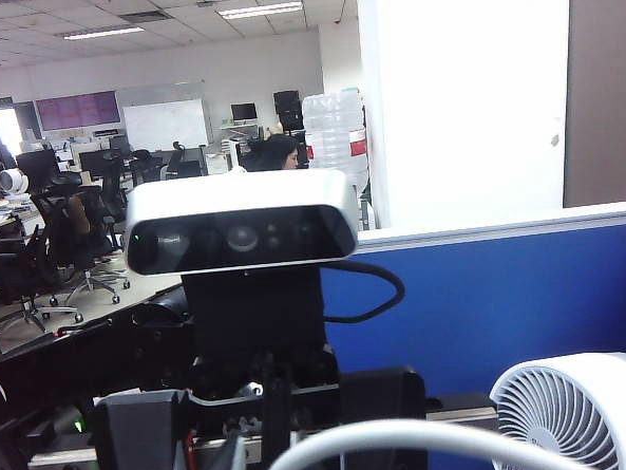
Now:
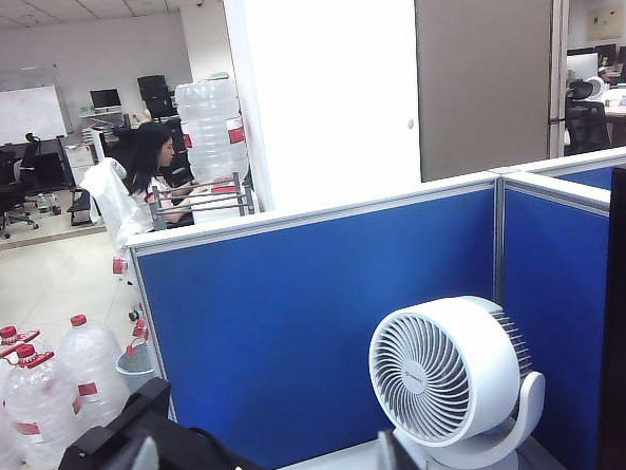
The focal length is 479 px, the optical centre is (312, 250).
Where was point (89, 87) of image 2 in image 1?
[231, 101]
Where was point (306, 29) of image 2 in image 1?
[443, 38]
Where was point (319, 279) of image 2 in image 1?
[431, 311]
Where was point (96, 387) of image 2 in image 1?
hidden
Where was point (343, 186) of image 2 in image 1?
[470, 206]
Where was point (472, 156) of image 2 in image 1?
out of view
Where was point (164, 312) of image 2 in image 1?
hidden
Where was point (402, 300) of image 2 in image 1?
[533, 347]
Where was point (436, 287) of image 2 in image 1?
[578, 340]
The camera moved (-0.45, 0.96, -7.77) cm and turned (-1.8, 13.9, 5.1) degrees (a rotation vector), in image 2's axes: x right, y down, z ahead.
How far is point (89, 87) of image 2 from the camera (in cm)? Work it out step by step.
Match in image 1: (231, 101)
Lens distortion: small
With the camera's turn undone = (231, 101) rotated by (1.8, -13.9, -5.1) degrees = (87, 86)
Disparity in x = 87 - 89 = -2 px, too small to triangulate
Depth: about 508.6 cm
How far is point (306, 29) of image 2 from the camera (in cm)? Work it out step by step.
Match in image 1: (443, 38)
Lens distortion: small
With the camera's turn undone = (443, 38) rotated by (1.8, -13.9, -5.1) degrees = (305, 21)
Disparity in y = 21 - 29 = -8 px, too small to triangulate
Depth: about 177.1 cm
